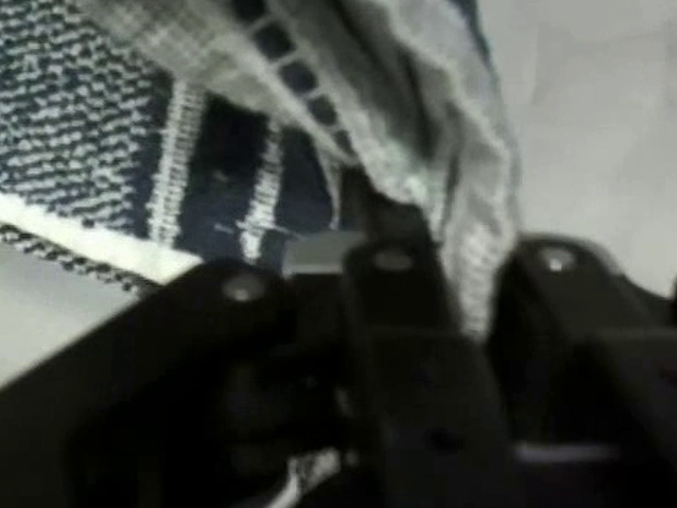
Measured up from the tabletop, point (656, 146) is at 0 millimetres.
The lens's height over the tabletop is 318 millimetres.
